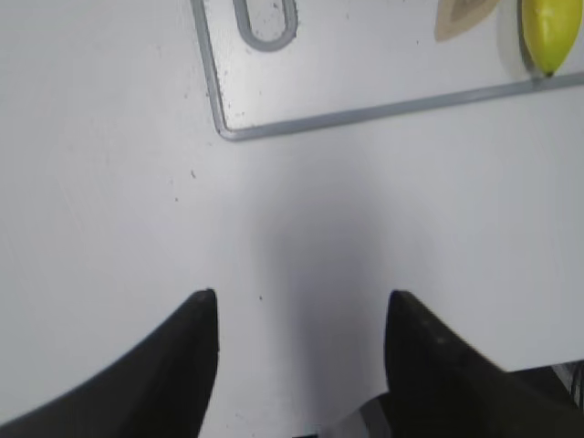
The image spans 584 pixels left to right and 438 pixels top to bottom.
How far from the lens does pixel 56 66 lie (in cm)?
30.8

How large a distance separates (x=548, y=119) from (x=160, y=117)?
0.27 metres

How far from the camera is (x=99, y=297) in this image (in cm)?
32.8

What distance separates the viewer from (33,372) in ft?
1.10

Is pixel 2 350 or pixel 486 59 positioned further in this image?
pixel 2 350

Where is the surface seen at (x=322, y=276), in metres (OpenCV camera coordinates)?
(0.021, 0.051, 0.326)

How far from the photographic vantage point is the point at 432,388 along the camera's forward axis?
8.6cm

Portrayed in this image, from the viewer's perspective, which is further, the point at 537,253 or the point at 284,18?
the point at 537,253

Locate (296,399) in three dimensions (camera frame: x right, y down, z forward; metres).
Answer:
(0.001, 0.144, 0.338)

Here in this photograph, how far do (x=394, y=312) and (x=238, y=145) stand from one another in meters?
0.23

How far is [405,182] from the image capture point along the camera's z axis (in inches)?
12.51

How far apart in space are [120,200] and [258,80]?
0.13 metres

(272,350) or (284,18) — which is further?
(272,350)

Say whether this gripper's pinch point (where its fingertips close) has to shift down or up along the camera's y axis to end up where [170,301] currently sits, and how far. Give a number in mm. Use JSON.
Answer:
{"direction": "down", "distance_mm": 37}

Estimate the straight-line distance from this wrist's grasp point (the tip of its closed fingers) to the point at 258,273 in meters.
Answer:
0.21

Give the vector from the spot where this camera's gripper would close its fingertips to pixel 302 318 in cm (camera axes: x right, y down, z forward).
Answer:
(0.4, 5.0, 21.0)

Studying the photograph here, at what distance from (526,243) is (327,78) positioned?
184mm

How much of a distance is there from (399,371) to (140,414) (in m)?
0.06

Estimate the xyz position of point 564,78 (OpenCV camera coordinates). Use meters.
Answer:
(0.183, -0.087, 0.306)

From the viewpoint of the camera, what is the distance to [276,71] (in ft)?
1.00

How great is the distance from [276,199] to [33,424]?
261mm

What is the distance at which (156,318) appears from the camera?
1.084ft

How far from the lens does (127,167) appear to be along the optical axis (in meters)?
0.32

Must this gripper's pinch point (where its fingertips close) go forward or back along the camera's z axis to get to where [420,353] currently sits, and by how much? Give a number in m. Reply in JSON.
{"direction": "back", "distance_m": 0.027}

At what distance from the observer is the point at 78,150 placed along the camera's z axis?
1.034 ft
